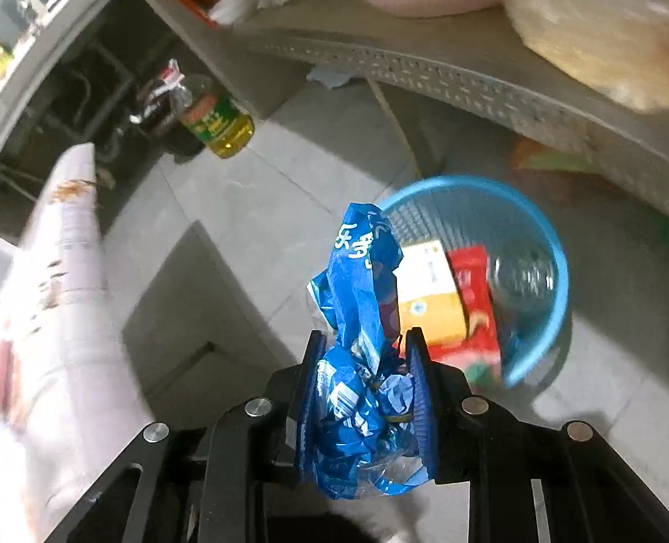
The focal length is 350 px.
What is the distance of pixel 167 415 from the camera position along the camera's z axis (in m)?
0.746

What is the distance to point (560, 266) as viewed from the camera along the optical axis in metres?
0.272

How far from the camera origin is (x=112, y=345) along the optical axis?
0.237 metres

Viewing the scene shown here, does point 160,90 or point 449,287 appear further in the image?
point 160,90

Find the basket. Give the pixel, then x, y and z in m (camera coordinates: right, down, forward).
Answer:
[557, 276], at (0.204, 0.006, 0.272)

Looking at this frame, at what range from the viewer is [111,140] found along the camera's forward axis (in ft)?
3.729

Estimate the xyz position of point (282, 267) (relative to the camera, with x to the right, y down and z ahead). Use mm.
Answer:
(-109, -8, 728)

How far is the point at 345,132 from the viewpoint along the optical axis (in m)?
0.790

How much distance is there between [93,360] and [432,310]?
31.4 cm

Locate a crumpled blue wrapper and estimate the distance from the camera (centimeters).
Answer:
(361, 338), 9.7 centimeters

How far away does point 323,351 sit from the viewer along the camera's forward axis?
4.08 inches

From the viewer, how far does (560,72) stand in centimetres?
18.4

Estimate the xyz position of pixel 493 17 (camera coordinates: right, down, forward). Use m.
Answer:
(0.143, -0.239, 0.234)

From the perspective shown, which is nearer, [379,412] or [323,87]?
[379,412]

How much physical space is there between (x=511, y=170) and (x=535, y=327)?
36.5cm

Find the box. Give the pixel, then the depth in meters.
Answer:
(426, 293), 0.348 meters

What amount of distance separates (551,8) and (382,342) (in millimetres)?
226

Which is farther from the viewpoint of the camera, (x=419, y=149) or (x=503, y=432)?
(x=419, y=149)

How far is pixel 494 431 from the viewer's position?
0.061 metres

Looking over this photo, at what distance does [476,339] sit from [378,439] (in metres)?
0.263
